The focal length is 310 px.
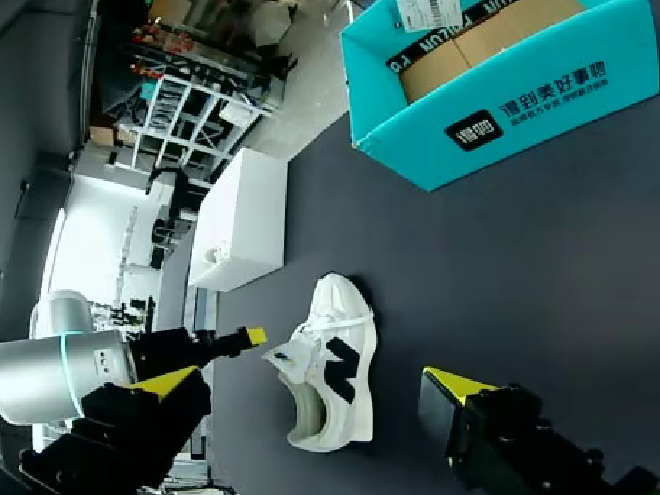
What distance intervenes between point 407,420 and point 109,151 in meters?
5.378

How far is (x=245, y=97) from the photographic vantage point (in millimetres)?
3111

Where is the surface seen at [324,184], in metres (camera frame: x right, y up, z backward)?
(-0.010, 0.139, -0.663)

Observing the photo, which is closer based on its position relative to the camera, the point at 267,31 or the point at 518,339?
the point at 518,339

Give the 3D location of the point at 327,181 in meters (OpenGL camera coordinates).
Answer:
(-0.004, 0.145, -0.658)

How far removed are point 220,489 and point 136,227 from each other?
349.0 cm

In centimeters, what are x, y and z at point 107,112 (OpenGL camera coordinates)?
(-275.1, 176.2, -279.2)

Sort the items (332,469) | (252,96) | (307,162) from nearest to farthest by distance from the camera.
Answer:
(332,469) < (307,162) < (252,96)

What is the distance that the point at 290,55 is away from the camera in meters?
3.475

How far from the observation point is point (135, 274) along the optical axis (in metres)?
3.400

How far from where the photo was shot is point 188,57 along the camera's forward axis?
8.315 ft

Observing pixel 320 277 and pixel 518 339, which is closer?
pixel 518 339

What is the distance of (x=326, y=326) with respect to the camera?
0.440 meters

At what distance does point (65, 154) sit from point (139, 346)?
5.309 metres

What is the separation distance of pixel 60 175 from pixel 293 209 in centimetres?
495.8

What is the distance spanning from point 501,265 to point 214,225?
813 mm

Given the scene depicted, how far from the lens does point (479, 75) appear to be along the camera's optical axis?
0.754 feet

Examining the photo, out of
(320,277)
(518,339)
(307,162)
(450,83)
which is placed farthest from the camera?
(307,162)

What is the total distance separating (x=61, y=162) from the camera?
328.9cm

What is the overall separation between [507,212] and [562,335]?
16.3 centimetres

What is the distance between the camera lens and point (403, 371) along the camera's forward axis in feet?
1.311

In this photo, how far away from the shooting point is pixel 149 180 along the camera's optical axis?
3.580 metres

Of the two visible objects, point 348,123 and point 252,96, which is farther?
point 252,96
